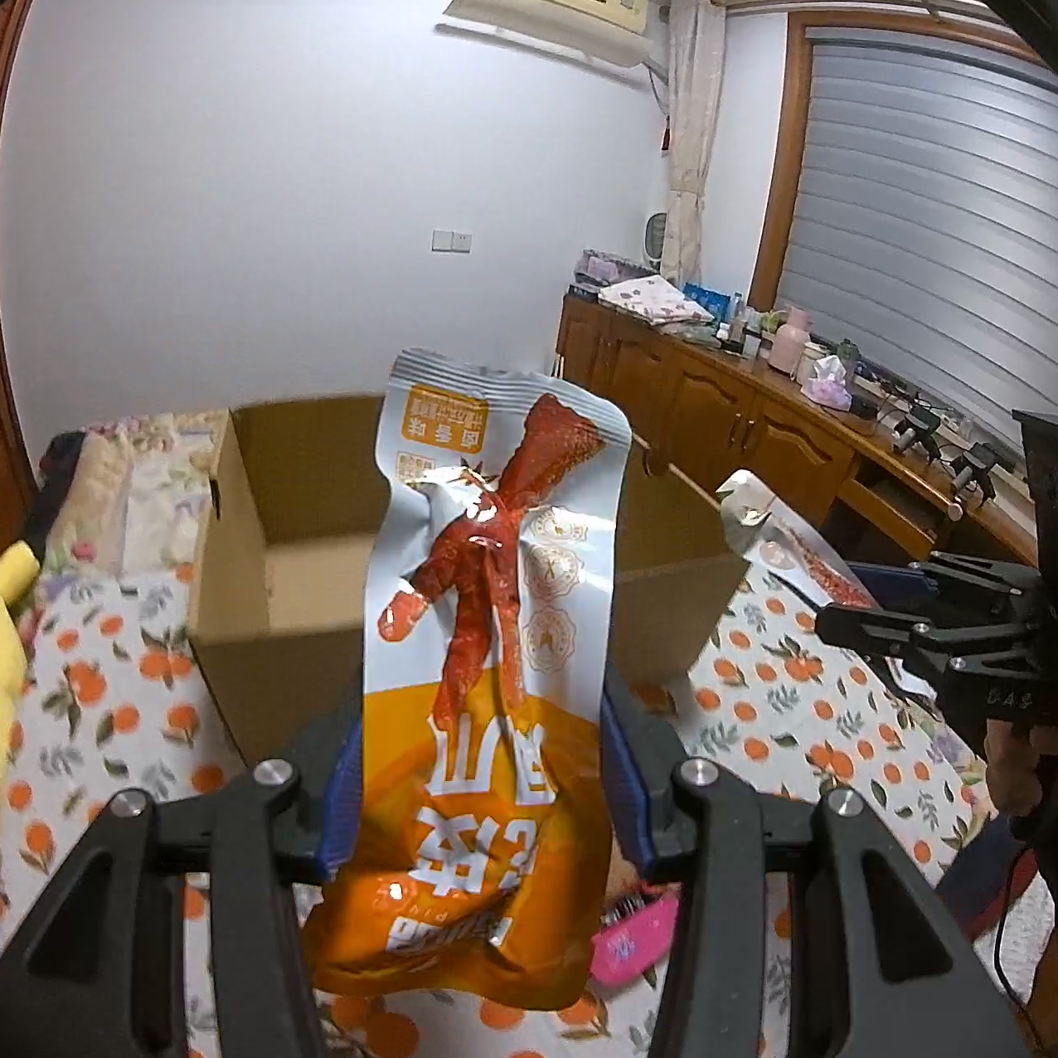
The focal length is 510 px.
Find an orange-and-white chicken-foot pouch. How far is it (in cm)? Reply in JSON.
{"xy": [474, 876], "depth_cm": 8.8}
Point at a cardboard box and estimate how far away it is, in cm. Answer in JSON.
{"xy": [289, 525], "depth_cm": 41.1}
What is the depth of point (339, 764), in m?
0.080
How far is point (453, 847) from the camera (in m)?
0.091
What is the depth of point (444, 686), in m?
0.105
